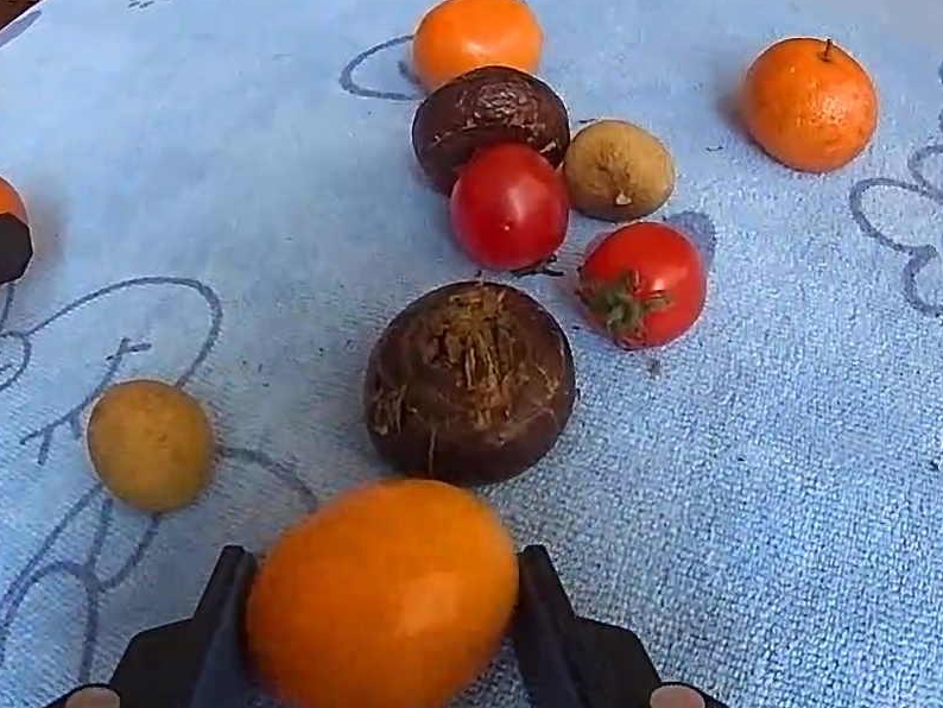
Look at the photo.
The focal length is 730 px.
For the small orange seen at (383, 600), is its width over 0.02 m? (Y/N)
Y.
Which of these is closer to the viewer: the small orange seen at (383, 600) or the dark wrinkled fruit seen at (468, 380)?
The small orange.
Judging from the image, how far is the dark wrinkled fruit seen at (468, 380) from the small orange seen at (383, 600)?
4.6 cm.
